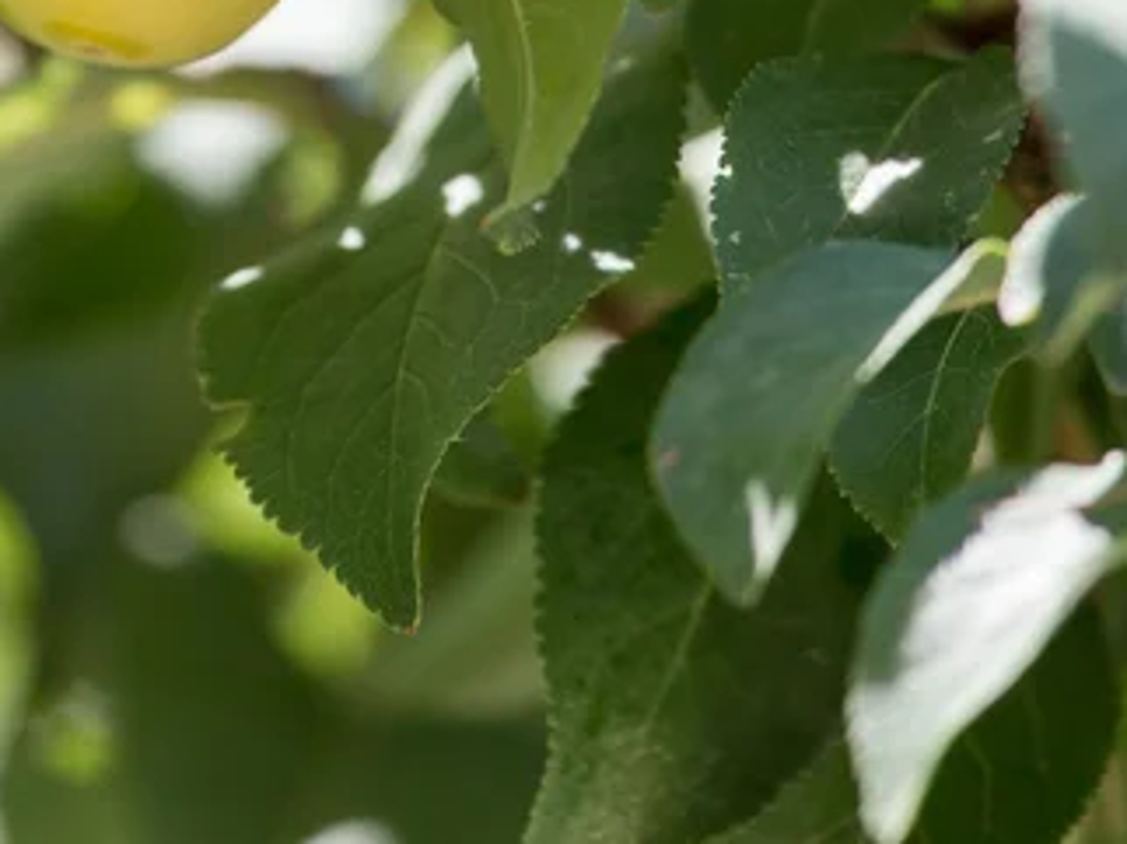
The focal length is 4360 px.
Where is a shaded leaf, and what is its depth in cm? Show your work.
Location: (421, 316)
Opposite edges: (267, 513), (652, 50)
Size in the image = sqrt((652 - 267)^2 + (513 - 50)^2) = 602 px
True size ≈ 4.1 cm
Distance = focal length * true size / size in the image = 4360 * 4.1 / 602 = 29.7 cm
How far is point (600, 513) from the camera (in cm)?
30.4
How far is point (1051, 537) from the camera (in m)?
0.247
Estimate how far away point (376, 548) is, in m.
0.287
